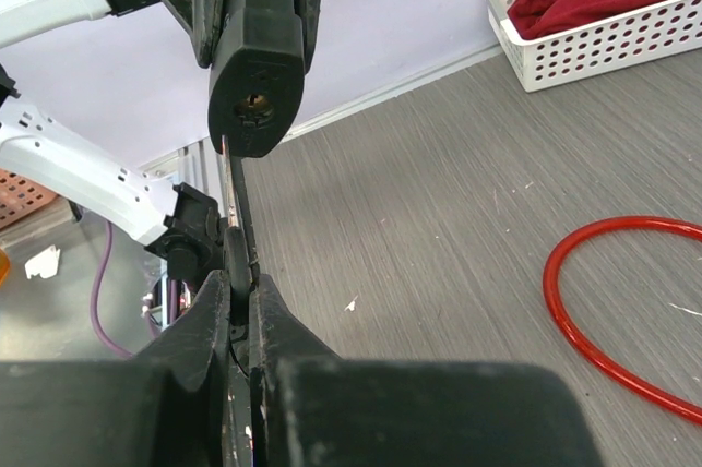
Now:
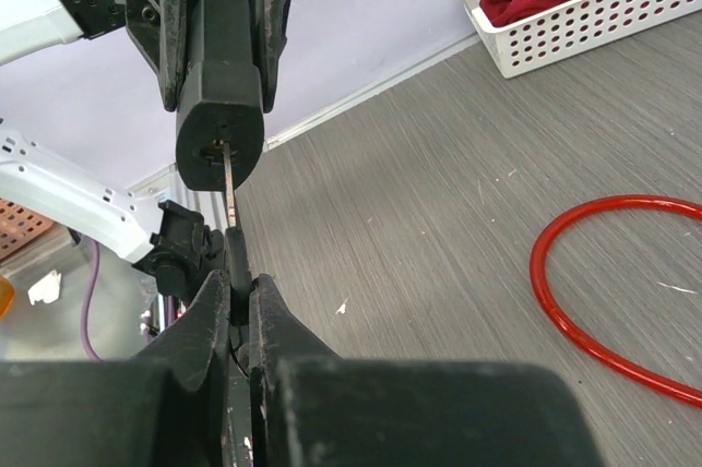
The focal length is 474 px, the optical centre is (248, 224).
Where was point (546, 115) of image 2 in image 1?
[565, 131]
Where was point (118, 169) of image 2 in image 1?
[126, 149]
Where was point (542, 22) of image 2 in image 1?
[570, 39]
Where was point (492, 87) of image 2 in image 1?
[513, 99]
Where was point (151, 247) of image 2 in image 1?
[164, 229]
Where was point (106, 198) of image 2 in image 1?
[121, 177]
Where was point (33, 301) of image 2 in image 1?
[29, 275]
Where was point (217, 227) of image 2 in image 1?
[225, 217]
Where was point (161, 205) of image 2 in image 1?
[175, 188]
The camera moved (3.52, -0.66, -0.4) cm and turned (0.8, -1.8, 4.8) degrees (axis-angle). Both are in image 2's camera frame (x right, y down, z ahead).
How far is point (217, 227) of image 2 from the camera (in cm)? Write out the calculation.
In image 1: (225, 217)
Lens distortion: small
With the camera's turn undone = (225, 217) rotated by (-0.8, 1.8, -4.8) degrees = (240, 225)
Shift in x = 240 − 217 = 23 px
Pixels from centre = 240 − 248 = -8 px
Depth = (focal length × move right − pixels from centre × move ahead) / shift = (474 × 3.52 − (-8) × (-0.4)) / 23 = (1668.48 − 3.2) / 23 = 1665.28 / 23 = 72.4 cm
